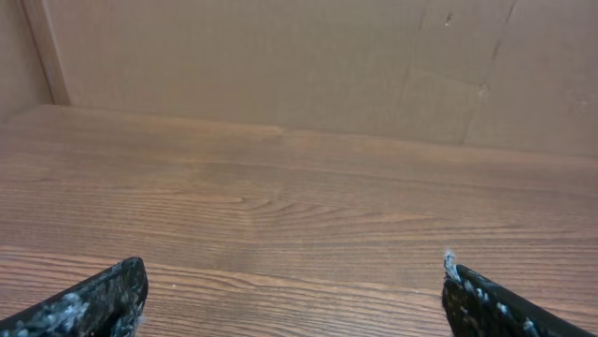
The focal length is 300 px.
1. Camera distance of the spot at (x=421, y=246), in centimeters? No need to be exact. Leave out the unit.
35
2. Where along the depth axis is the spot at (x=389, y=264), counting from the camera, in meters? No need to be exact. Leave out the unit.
0.32
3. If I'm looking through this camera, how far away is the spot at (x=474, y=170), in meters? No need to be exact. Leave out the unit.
0.52
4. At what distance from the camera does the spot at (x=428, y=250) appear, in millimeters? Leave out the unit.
344
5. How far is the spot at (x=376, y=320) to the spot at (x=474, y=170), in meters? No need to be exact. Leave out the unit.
0.37
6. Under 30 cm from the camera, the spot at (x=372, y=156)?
no
